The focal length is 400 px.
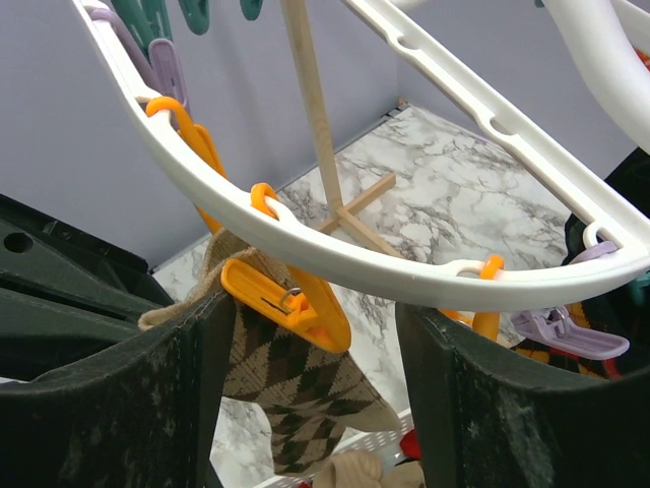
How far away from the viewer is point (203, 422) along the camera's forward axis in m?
0.113

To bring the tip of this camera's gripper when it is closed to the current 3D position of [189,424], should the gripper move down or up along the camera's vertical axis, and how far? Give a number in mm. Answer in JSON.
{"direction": "down", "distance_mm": 26}

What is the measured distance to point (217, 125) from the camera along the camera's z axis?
2.250 ft

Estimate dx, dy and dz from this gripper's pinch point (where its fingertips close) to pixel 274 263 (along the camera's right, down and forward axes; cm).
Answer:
(-1.3, -1.3, -0.5)

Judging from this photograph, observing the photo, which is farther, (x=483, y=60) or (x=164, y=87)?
(x=483, y=60)

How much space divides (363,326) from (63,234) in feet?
1.518

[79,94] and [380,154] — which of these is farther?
[380,154]

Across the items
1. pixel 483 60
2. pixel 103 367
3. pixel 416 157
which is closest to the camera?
pixel 103 367

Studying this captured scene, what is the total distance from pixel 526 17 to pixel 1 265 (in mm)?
712

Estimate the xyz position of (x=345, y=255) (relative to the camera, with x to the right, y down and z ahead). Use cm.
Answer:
(0.5, 0.2, 11.0)

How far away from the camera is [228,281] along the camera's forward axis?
0.447 ft

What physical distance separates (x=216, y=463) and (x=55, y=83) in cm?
53.7

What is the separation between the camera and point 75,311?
5.77 inches

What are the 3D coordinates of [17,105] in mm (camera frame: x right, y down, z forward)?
(-393, -179, 498)

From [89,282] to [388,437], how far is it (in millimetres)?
414

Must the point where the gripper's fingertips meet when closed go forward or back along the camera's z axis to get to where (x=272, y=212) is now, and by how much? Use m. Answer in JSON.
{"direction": "back", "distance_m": 0.028}

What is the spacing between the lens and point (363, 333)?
58.7cm

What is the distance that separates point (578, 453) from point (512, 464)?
17 mm

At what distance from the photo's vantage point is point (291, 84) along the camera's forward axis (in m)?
0.731

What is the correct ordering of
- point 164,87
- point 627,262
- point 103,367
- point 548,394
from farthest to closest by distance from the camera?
point 164,87, point 627,262, point 103,367, point 548,394

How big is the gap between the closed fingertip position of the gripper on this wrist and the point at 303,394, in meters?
0.065

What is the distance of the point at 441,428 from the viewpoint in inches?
3.49

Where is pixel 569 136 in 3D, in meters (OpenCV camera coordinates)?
(0.402, -0.183, 0.656)

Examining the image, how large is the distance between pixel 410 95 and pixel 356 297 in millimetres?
519

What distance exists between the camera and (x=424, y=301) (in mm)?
115

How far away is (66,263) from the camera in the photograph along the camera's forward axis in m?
0.152

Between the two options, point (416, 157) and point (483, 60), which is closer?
point (483, 60)
